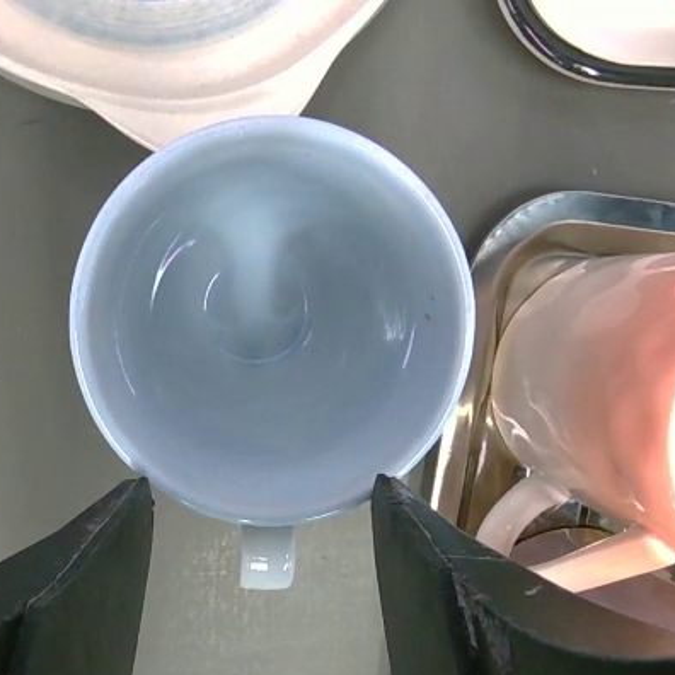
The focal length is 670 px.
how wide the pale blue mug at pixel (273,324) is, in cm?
8.6 cm
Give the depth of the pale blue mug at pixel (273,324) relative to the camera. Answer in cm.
19.7 cm
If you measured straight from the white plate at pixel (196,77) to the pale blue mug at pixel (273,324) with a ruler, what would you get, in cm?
8.0 cm
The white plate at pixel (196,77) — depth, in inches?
8.0 in
